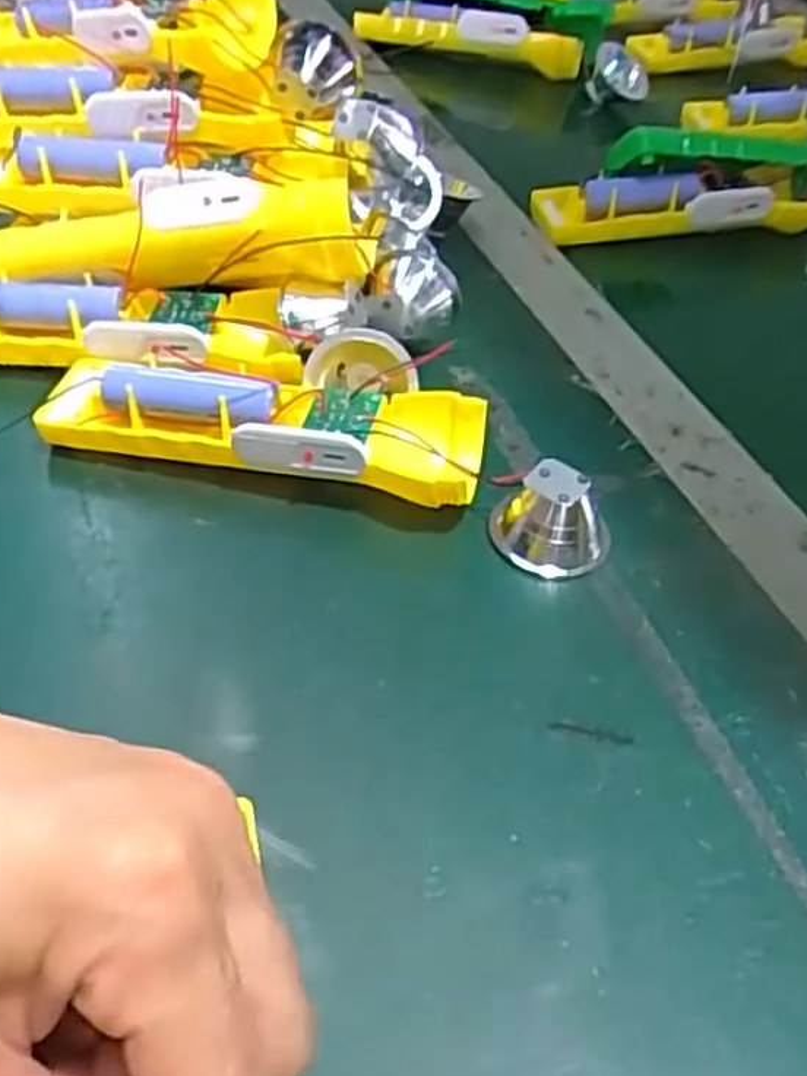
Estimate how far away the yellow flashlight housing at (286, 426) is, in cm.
36.3
